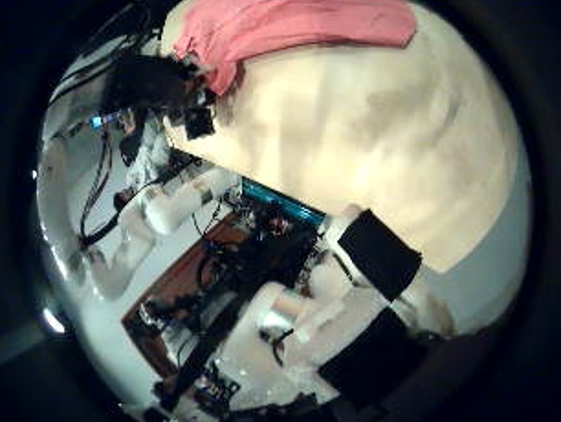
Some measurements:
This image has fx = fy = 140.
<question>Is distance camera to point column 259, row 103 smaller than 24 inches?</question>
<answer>yes</answer>
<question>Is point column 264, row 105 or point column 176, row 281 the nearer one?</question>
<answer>Point column 264, row 105 is in front.</answer>
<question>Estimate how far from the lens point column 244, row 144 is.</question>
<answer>About 13.0 inches from the camera.</answer>
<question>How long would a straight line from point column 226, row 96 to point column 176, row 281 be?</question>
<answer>Roughly 68.4 inches.</answer>
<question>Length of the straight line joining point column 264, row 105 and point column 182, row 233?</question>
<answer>Best guess: 72.8 inches.</answer>
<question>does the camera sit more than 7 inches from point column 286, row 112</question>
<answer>yes</answer>
